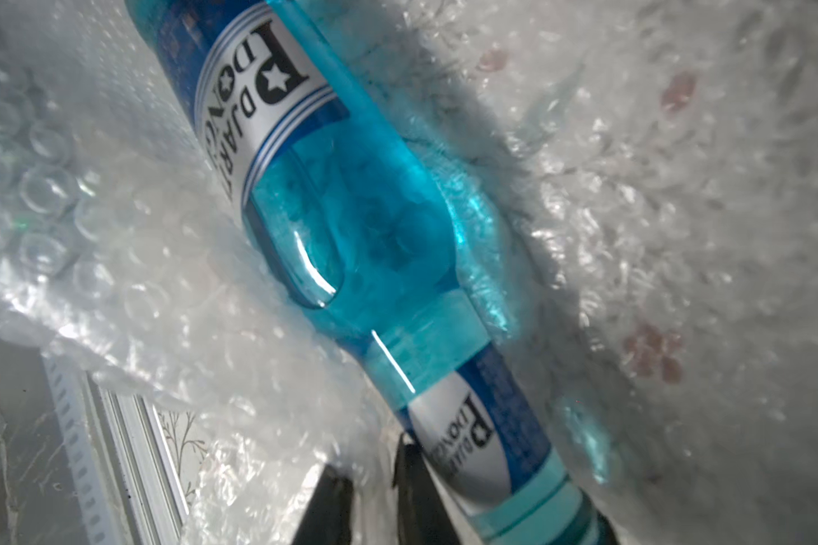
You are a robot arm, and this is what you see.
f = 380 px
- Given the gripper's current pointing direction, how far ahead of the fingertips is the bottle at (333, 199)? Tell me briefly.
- The along-axis distance from the fingertips to the bottle at (333, 199) works out to 22 mm.
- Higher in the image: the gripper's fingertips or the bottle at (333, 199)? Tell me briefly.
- The bottle at (333, 199) is higher in the image.
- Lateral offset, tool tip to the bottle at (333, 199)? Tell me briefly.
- Taken left-right from the claw, the bottle at (333, 199) is located 11 mm left.
